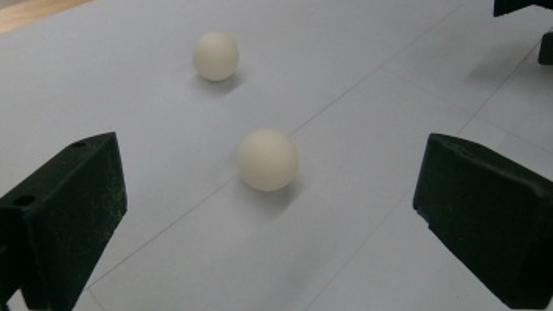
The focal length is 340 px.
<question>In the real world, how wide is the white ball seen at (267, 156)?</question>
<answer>Just about 3.7 centimetres.</answer>
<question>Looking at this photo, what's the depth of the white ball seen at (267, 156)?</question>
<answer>Depth: 20.3 centimetres.</answer>
